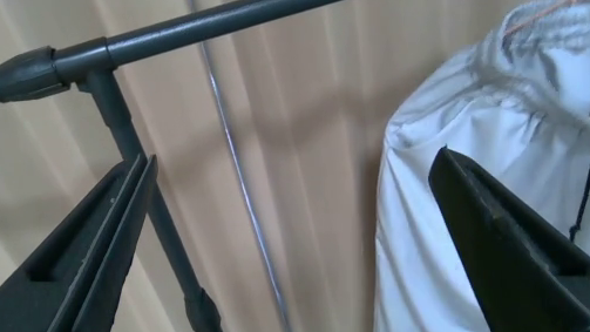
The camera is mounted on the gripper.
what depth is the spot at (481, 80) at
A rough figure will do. 17 inches
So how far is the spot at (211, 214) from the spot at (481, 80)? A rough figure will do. 18 inches
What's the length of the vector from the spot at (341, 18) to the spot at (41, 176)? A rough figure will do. 20 inches
